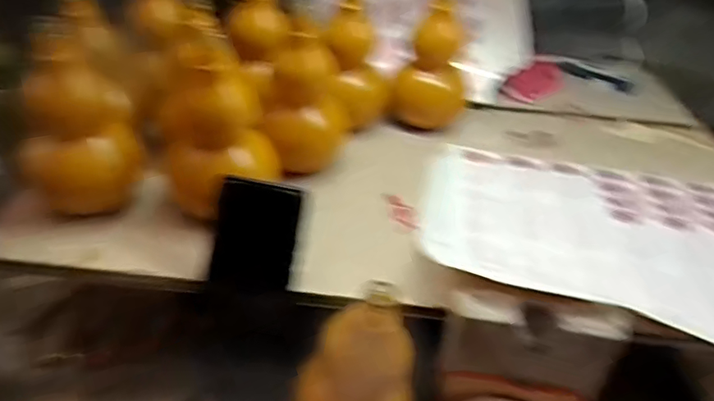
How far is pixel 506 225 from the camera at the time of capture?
21.54 inches

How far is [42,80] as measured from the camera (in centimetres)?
44.8

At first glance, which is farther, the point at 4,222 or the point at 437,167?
the point at 437,167

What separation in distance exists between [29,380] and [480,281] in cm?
42.3

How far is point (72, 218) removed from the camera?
0.498m

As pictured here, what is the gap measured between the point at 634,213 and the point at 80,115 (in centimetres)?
55.5

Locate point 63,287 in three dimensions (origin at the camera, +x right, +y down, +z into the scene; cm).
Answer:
(-32.0, 9.5, 58.6)

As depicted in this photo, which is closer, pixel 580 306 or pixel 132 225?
pixel 580 306

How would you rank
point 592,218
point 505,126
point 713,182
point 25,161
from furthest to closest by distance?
1. point 505,126
2. point 713,182
3. point 592,218
4. point 25,161

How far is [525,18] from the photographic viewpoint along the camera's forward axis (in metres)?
0.694

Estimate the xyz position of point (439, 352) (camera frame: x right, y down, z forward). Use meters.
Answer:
(0.069, 0.127, 0.462)

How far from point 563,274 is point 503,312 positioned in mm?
104

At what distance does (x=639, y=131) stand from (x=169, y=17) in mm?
606

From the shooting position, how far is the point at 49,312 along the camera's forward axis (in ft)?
1.868

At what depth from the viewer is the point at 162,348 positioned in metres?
0.531

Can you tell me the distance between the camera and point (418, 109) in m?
0.653

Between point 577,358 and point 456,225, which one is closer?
point 577,358

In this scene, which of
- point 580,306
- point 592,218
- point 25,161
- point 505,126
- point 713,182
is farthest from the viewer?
point 505,126

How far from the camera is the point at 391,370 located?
43.2 centimetres

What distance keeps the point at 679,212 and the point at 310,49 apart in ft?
1.393

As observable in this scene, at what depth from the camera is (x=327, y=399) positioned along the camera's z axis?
0.445 metres

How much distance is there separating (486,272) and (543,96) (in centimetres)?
40.5

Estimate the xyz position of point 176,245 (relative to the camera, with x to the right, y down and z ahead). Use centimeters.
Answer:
(-16.1, 4.0, 48.0)
